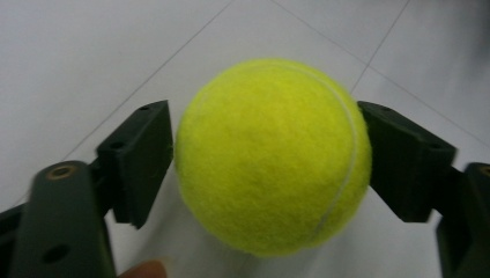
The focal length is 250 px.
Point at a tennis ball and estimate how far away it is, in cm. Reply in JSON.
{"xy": [273, 147], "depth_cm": 6.1}
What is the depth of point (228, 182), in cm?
6.4
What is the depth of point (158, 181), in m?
0.090
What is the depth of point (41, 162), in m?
0.110
